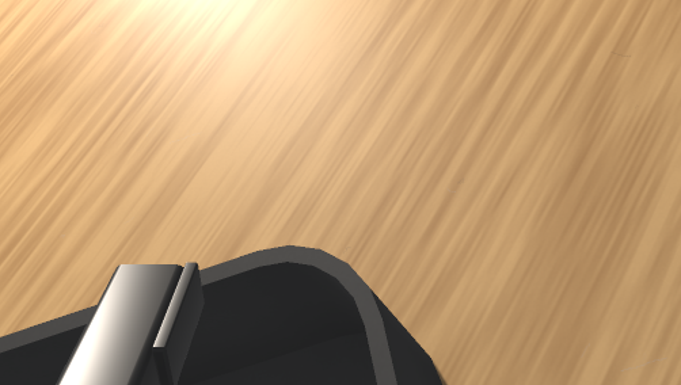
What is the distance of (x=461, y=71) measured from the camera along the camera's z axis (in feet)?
0.794

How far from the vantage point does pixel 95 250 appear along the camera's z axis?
25.6 cm

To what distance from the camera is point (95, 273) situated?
0.252 m

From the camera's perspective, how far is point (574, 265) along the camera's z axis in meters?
0.204

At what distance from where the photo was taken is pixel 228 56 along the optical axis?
0.276 meters

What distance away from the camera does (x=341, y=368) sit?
21.0 cm

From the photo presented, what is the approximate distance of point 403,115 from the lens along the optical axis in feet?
0.792

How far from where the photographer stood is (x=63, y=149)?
28.0 centimetres

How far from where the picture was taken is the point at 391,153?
0.777 ft
